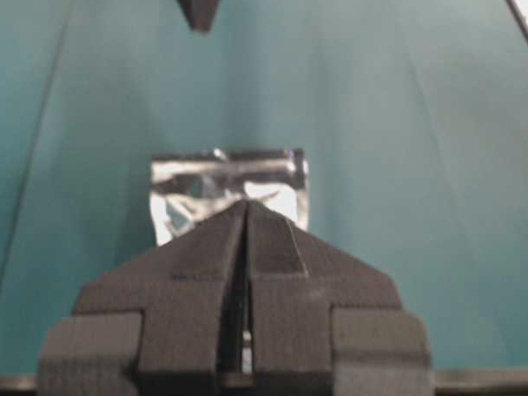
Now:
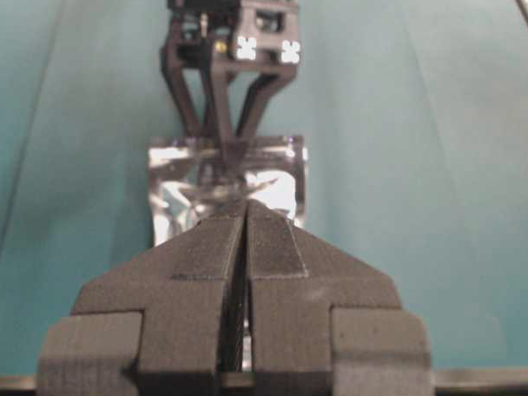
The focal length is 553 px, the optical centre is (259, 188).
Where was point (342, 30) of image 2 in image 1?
[342, 45]
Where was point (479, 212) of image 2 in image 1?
[478, 224]
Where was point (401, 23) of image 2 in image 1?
[401, 37]
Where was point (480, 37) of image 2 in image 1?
[479, 51]
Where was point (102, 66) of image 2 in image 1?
[106, 81]
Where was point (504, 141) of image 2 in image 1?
[503, 154]
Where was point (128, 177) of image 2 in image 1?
[130, 190]
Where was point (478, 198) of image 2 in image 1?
[477, 210]
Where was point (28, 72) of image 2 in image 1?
[34, 88]
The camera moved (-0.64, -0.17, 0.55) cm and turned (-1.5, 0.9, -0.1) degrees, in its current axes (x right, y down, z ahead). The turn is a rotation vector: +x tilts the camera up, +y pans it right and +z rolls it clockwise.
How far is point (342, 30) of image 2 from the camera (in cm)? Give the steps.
Match in image 1: (342, 45)
Lens distortion: small
Without the rotation = (342, 45) rotated by (1.5, -0.9, 0.1) degrees = (334, 30)
Shift in x = 334 - 342 = -8 px, too small to triangulate
Estimated depth ~ 49.6 cm
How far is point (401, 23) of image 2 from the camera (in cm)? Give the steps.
Match in image 1: (401, 37)
Lens distortion: small
Without the rotation = (401, 37) rotated by (1.5, -0.9, 0.1) degrees = (393, 22)
Shift in x = 393 - 401 = -8 px, too small to triangulate
Estimated depth ~ 50.5 cm
